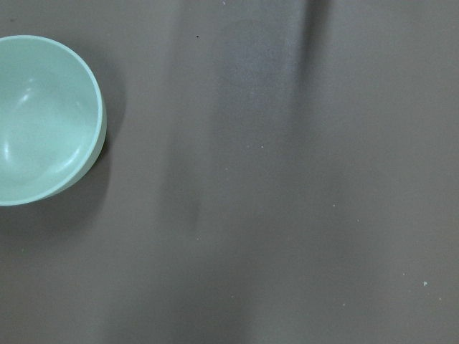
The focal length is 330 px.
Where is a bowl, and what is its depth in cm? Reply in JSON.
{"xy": [53, 117], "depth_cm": 30.6}
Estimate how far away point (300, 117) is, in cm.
30.8
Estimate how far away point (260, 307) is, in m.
0.284
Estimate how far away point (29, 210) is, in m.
0.298
